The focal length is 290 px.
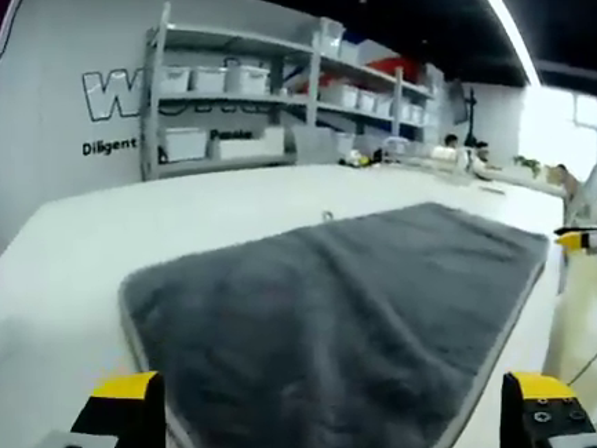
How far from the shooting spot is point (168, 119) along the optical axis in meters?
2.46

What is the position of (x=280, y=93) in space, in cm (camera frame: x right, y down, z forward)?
(-21.1, -135.3, 281.8)

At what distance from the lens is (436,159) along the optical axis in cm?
123.7

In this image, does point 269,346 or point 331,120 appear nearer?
point 269,346

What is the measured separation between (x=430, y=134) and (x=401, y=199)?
4.88m

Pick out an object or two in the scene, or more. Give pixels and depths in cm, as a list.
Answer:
- grey towel (339, 313): 23.3 cm

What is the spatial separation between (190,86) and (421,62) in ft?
14.86

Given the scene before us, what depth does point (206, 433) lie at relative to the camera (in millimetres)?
126

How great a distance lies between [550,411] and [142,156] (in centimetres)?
288.6

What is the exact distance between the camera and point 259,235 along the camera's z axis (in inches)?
17.51

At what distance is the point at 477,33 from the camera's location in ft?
10.33

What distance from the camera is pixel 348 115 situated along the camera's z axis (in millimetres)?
3829

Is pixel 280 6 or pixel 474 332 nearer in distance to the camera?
pixel 474 332

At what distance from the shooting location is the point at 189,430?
0.417 ft

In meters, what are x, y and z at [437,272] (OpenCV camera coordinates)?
(0.165, 0.056, 0.317)

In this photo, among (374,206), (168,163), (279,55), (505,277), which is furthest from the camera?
(279,55)

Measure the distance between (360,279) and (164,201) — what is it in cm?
56.7

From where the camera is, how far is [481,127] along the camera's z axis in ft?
16.85
